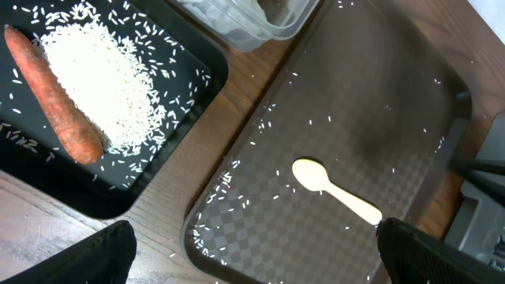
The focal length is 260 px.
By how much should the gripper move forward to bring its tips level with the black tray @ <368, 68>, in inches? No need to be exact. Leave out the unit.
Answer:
11
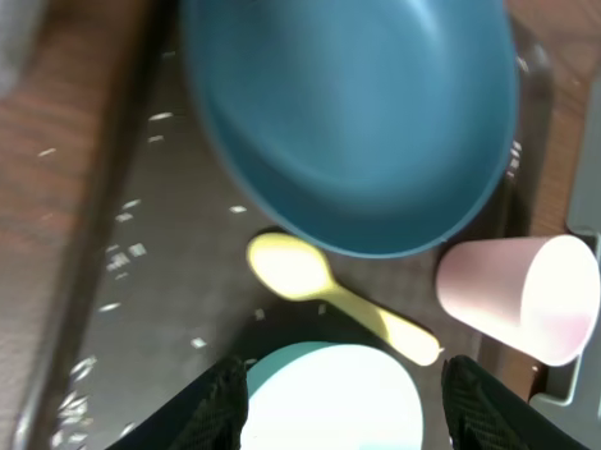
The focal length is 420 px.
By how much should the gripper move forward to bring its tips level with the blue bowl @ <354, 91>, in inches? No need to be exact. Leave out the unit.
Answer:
8
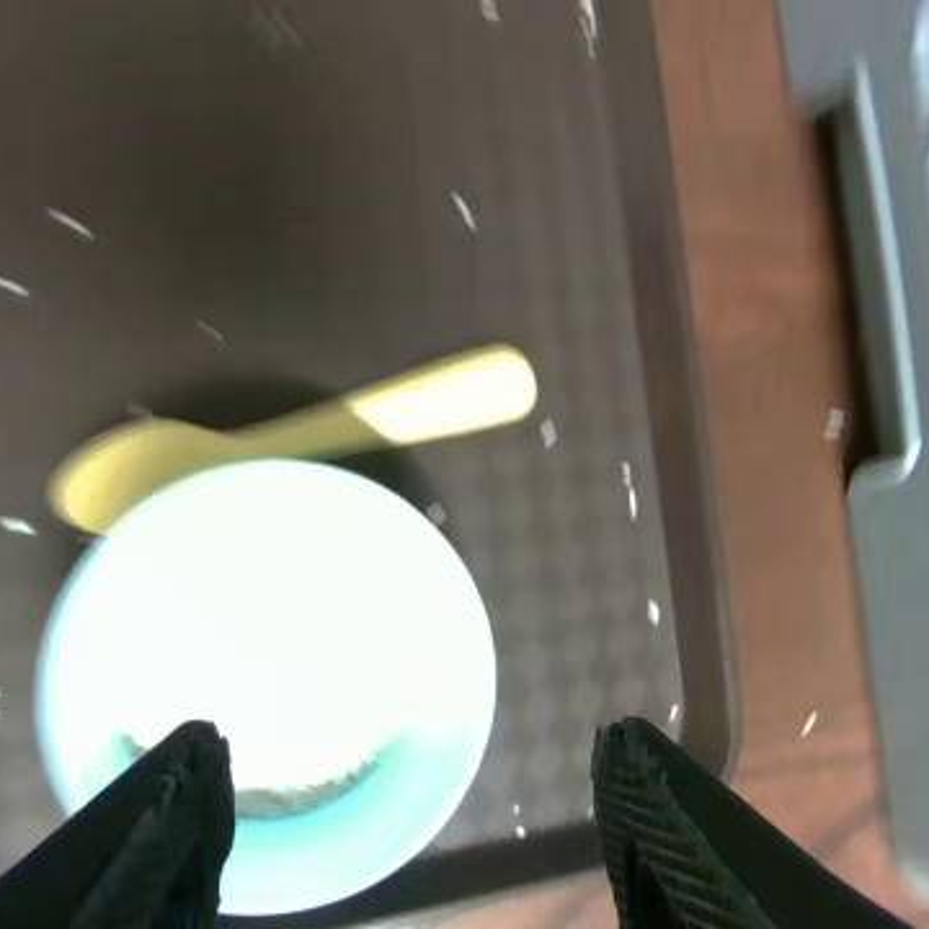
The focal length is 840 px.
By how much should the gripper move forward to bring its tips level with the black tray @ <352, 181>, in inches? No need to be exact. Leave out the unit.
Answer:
9
